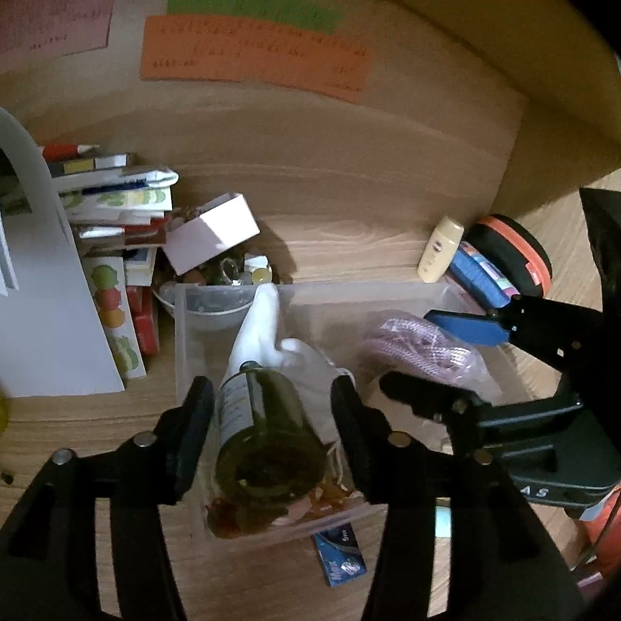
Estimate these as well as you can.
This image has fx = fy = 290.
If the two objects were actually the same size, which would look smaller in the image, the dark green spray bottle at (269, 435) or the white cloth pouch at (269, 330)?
the white cloth pouch
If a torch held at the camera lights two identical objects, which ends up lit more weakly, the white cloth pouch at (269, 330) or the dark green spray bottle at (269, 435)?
the white cloth pouch
